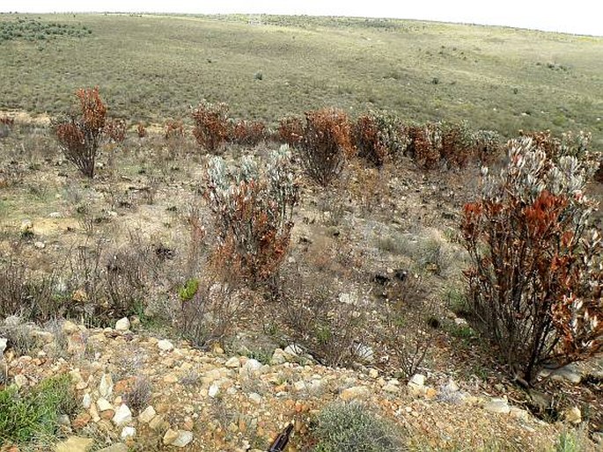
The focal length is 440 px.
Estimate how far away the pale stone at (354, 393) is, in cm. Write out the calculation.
Opposite edges: (339, 395), (369, 390)
Real span ≈ 21.0 cm
Apparent span = √((369 − 339)² + (395 − 390)²) = 30 px
Distance from the camera = focal length × real span / apparent span = 440 × 21.0 / 30 = 308.0 cm
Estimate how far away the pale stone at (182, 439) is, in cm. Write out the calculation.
Opposite edges: (187, 431), (179, 447)
Real span ≈ 10.5 cm
Apparent span = √((187 − 179)² + (447 − 431)²) = 18 px
Distance from the camera = focal length × real span / apparent span = 440 × 10.5 / 18 = 256.7 cm
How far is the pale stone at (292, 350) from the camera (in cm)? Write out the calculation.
Opposite edges: (285, 347), (302, 353)
Real span ≈ 15.0 cm
Apparent span = √((302 − 285)² + (353 − 347)²) = 18 px
Distance from the camera = focal length × real span / apparent span = 440 × 15.0 / 18 = 366.7 cm
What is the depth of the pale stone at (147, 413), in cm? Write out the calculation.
Opposite edges: (140, 422), (154, 408)
Real span ≈ 11.2 cm
Apparent span = √((154 − 140)² + (422 − 408)²) = 20 px
Distance from the camera = focal length × real span / apparent span = 440 × 11.2 / 20 = 246.4 cm
